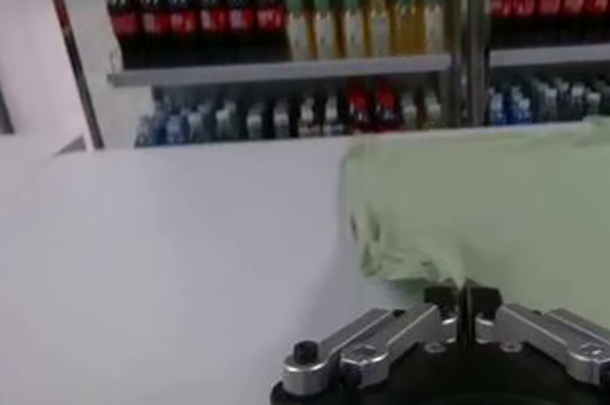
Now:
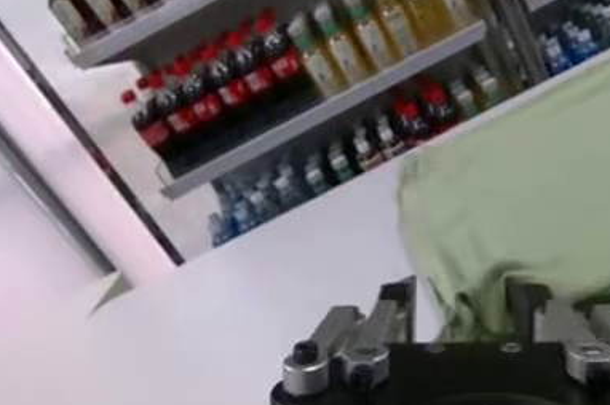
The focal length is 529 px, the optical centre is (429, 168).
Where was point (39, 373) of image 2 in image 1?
[5, 183]
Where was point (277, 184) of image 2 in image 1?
[218, 114]
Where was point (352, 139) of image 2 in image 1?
[299, 104]
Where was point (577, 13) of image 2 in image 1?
[526, 83]
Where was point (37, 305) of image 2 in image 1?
out of view
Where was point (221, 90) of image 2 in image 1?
[203, 12]
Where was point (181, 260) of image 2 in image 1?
[101, 146]
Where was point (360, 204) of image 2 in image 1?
[309, 158]
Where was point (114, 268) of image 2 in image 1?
[11, 127]
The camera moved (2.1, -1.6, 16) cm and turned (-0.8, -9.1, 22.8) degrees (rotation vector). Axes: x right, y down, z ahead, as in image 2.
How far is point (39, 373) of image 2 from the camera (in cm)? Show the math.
Match in image 1: (5, 183)
Lens distortion: too large to triangulate
Depth ≈ 45.6 cm
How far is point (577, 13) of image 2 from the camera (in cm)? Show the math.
Match in image 1: (526, 83)
Lens distortion: small
With the camera's turn undone = (526, 83) rotated by (0.8, 9.1, -22.8) degrees = (570, 23)
Parallax in y = 23 − 13 = 10 px
Pixels from centre = 23 − 168 = -145 px
Depth = (focal length × move down − pixels from centre × move ahead) / parallax = (529 × (-1.6) − (-145) × 16) / 10 = (-846.4 − (-2320)) / 10 = 1473.6 / 10 = 147.4 cm
